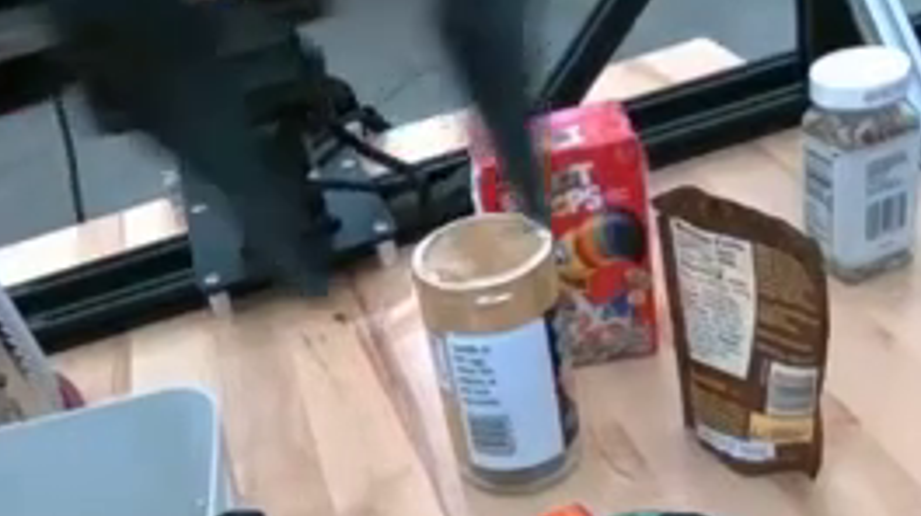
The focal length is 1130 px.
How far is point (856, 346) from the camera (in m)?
0.535
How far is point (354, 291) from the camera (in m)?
0.685
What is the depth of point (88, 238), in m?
0.827
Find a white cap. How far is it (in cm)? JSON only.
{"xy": [856, 81], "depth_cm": 52.9}
